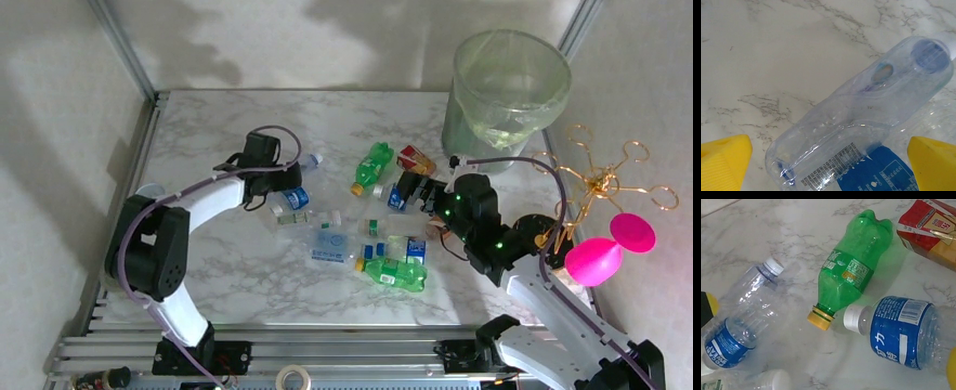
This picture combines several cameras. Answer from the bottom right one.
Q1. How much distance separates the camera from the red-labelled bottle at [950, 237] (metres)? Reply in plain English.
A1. That's 0.257 metres.

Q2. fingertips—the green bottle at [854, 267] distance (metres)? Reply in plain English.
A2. Around 0.224 metres to the green bottle at [854, 267].

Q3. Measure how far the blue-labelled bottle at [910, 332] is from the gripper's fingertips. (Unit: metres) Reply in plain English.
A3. About 0.157 metres from the blue-labelled bottle at [910, 332].

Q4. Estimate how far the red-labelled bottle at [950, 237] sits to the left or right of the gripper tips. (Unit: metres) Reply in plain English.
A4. Looks like 0.129 metres to the right.

